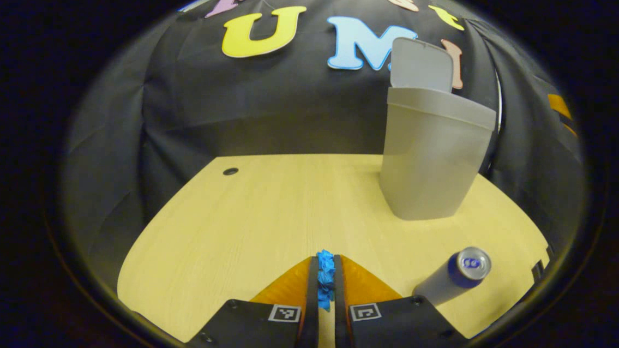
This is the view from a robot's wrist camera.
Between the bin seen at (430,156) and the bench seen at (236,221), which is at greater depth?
the bench
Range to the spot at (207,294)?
about 6.8 inches
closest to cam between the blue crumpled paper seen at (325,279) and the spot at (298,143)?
the blue crumpled paper seen at (325,279)
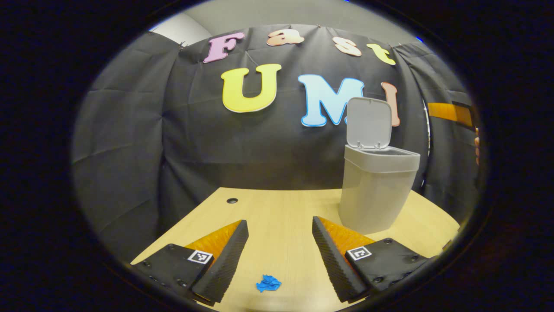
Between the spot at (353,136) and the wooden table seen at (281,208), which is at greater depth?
the wooden table seen at (281,208)
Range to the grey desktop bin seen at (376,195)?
about 11.2 inches
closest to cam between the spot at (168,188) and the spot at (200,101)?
the spot at (200,101)
